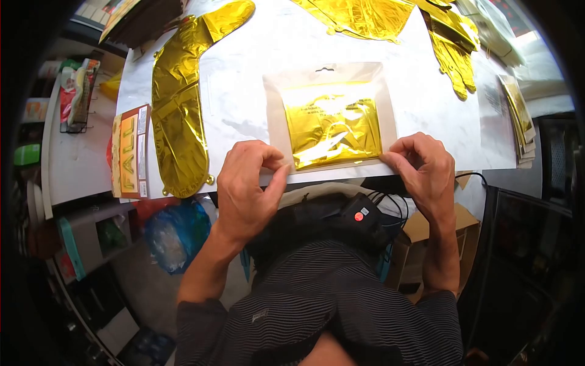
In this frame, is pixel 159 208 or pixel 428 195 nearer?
pixel 428 195

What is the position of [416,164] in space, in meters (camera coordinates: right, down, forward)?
(0.174, -0.044, 0.236)

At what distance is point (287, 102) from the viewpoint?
25.0 cm

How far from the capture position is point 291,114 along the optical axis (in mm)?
252

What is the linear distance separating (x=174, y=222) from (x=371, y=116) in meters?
0.90

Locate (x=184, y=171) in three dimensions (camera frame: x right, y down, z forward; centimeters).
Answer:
(-19.6, -3.9, 27.8)

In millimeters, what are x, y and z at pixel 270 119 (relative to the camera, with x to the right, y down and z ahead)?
(-42, -110, 259)

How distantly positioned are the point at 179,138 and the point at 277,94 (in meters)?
0.18

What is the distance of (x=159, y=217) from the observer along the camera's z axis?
739mm

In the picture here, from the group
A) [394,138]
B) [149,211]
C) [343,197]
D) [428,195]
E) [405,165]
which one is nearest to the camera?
[428,195]

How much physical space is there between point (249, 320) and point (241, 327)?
1.7 cm

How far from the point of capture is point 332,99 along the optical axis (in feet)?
0.79

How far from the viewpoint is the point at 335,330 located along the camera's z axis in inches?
6.92

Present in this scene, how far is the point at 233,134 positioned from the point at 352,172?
190 millimetres

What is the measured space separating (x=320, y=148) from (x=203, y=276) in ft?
0.87

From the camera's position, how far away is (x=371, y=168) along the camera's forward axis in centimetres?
26.2

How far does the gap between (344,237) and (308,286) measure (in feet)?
0.56

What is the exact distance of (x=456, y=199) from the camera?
724mm

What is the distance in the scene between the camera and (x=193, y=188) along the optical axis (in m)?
0.28

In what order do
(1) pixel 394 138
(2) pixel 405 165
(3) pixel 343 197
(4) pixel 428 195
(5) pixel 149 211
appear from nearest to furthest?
(4) pixel 428 195
(2) pixel 405 165
(1) pixel 394 138
(3) pixel 343 197
(5) pixel 149 211

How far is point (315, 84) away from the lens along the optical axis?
0.788 feet

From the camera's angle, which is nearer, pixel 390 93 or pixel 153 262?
pixel 390 93

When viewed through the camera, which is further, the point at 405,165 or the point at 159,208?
the point at 159,208
